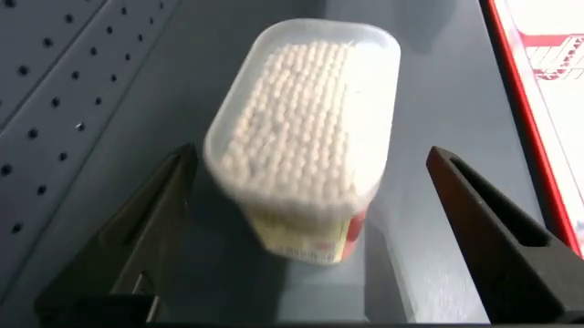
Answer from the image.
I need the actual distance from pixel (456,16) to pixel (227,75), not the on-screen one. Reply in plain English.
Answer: Around 18.6 cm, point to point.
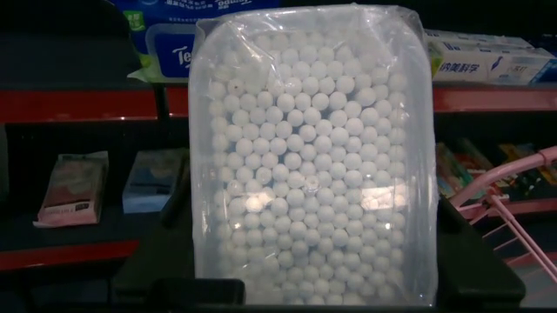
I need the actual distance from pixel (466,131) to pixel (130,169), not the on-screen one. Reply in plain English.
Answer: Around 108.6 cm, point to point.
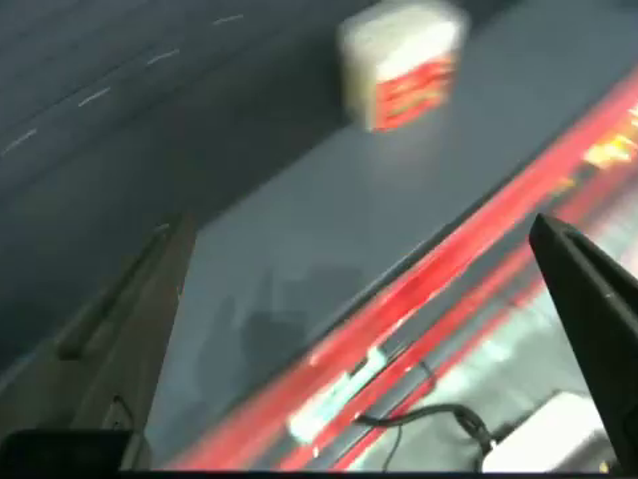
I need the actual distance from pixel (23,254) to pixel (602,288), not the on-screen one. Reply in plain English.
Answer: Around 45.4 cm, point to point.
